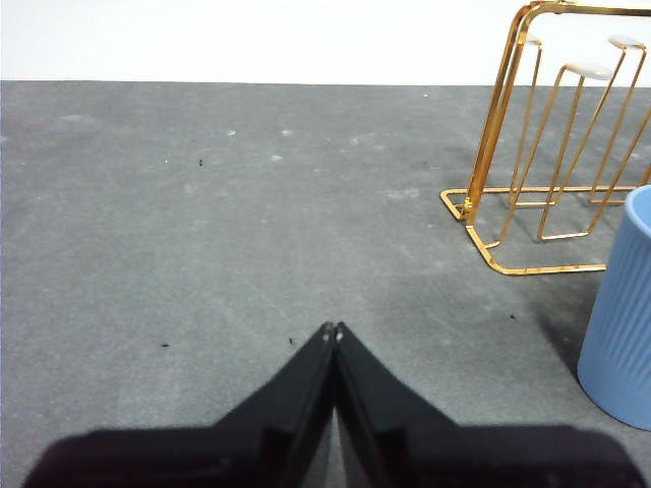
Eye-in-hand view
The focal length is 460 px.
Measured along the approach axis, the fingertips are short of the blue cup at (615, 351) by 8.4 cm.
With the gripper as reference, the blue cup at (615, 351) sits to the right.
